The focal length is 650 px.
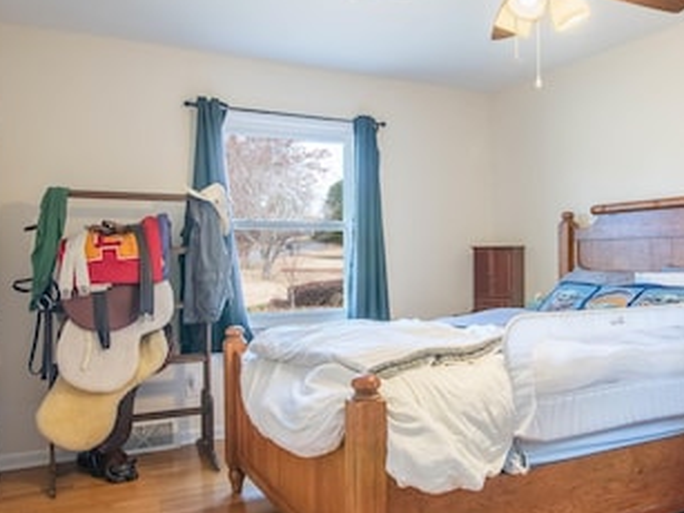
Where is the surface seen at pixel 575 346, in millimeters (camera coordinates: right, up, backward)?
(861, -330, -2255)

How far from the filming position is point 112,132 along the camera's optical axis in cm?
412

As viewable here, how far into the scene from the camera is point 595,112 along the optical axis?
393cm

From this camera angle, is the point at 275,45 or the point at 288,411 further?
the point at 275,45

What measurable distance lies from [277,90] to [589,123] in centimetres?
208

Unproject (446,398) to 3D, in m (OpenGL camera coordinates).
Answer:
(0.34, -0.44, -2.01)

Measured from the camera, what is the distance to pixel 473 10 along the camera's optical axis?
10.8 ft

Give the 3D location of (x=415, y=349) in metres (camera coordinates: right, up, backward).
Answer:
(0.26, -0.31, -2.13)

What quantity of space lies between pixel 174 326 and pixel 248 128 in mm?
1366

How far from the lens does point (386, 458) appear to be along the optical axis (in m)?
1.90

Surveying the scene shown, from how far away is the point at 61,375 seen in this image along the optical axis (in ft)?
11.5

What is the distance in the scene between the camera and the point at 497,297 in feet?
15.0

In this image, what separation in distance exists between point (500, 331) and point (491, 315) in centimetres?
108

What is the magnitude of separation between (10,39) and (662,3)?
3.45 m

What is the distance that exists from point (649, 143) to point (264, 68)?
2520 mm

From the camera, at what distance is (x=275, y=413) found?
2.38m

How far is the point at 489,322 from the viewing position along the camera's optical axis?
3.27 m

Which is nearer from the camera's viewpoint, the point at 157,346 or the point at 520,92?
the point at 157,346

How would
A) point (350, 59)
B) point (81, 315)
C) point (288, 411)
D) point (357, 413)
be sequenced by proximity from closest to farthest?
point (357, 413)
point (288, 411)
point (81, 315)
point (350, 59)

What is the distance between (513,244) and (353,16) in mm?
2143

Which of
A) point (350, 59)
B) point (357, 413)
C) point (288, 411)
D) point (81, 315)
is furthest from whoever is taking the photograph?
point (350, 59)

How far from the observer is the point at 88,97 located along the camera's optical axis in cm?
407

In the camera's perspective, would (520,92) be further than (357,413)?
Yes
